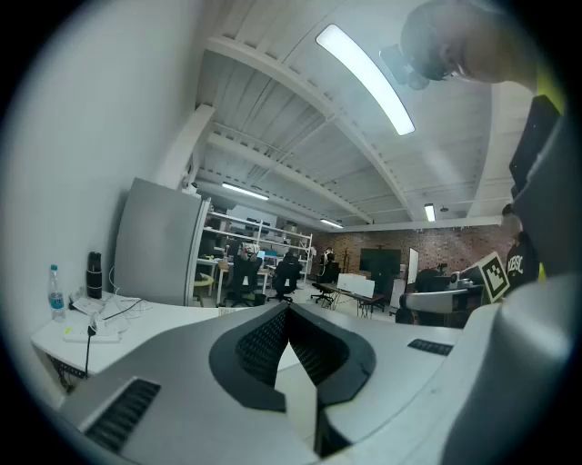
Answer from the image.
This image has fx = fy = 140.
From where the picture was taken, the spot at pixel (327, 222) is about 4.77 m away.
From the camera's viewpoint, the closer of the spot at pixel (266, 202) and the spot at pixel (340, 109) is the spot at pixel (340, 109).
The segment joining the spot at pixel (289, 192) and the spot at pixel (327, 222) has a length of 1.83 m.
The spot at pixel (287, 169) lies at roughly 2.62 m from the camera.
